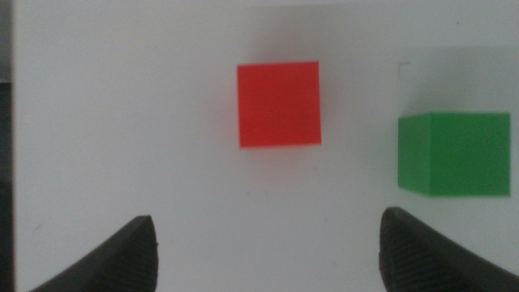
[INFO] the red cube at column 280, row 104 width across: 0.049 m
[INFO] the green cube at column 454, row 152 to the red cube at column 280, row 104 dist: 0.108 m
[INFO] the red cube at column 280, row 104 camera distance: 0.219 m
